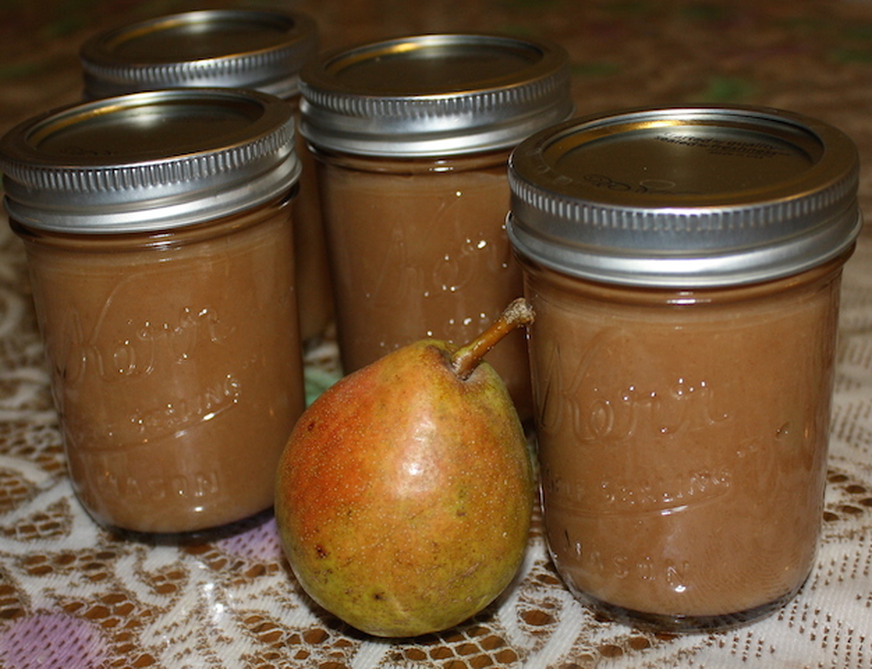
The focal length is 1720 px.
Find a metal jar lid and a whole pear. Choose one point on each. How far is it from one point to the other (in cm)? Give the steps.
Metal jar lid: pixel (686, 195), depth ≈ 34.2 cm
Whole pear: pixel (410, 489), depth ≈ 35.7 cm
Difference in the image plane ≈ 8.1 cm
Depth difference = 35.7 − 34.2 = 1.5 cm
Distance = √(difference in the image plane² + depth difference²) = √(8.1² + 1.5²) = 8.2 cm
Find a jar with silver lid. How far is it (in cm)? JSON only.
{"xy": [684, 353], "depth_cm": 34.8}
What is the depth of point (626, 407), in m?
0.358
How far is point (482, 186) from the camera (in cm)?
42.8
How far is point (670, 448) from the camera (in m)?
0.359
